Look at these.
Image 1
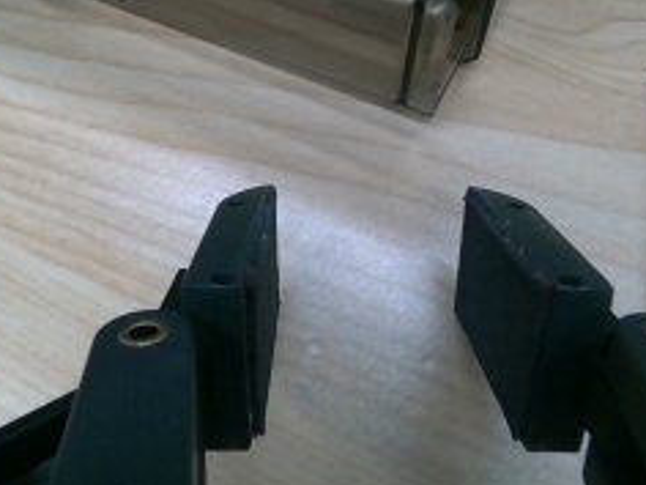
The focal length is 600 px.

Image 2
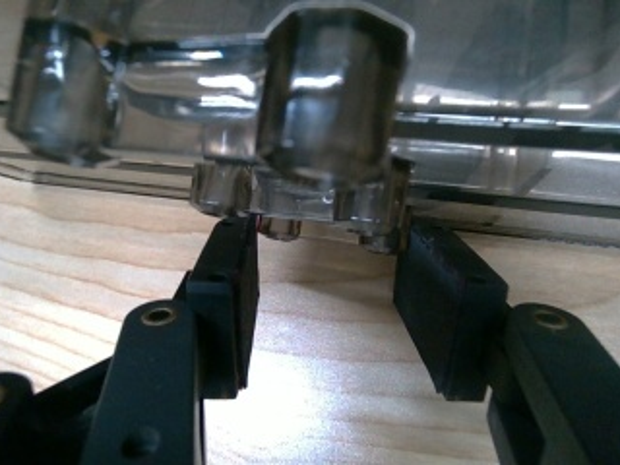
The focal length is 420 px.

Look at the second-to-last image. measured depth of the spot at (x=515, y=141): 0.126m
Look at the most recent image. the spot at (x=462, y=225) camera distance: 0.095m
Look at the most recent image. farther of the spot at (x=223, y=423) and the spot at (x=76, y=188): the spot at (x=76, y=188)
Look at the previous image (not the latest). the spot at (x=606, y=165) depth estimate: 0.123m
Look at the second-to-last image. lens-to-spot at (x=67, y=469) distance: 0.049m
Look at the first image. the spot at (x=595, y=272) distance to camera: 0.072m
